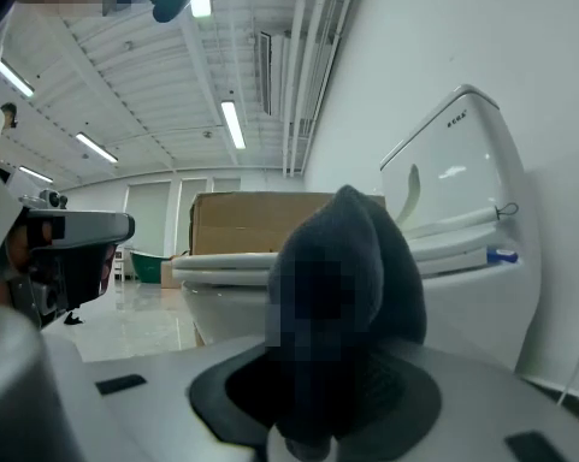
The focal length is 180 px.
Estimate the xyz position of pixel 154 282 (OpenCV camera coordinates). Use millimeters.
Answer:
(-2806, 1005, 3331)

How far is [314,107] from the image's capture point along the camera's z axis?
7.648 ft

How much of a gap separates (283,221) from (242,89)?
2.78 meters

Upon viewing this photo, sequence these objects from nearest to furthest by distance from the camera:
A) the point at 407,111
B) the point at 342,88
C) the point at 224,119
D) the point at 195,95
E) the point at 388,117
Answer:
the point at 407,111 < the point at 388,117 < the point at 342,88 < the point at 195,95 < the point at 224,119

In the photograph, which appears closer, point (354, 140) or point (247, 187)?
point (354, 140)

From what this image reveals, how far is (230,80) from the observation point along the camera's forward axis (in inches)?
84.13

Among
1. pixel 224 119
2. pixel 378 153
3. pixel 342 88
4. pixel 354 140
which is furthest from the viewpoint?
pixel 224 119

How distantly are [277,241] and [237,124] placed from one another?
2.82m

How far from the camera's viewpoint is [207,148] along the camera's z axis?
3761mm

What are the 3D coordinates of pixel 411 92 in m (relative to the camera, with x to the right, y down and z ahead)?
(0.487, -0.603, 0.562)

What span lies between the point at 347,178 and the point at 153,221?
4722 mm

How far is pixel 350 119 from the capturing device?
1.28m

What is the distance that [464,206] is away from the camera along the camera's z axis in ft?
0.73

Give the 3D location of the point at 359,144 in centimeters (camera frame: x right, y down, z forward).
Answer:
(46.9, -60.7, 114.6)

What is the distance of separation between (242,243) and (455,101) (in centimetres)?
63.0

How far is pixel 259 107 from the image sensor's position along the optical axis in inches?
106.04

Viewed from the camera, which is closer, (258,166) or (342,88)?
(342,88)

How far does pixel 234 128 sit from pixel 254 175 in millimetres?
1651

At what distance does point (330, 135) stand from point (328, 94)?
0.61 m

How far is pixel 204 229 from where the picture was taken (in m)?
0.57

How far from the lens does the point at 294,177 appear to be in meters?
4.32

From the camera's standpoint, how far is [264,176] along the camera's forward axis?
4.36 m

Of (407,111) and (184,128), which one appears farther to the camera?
(184,128)
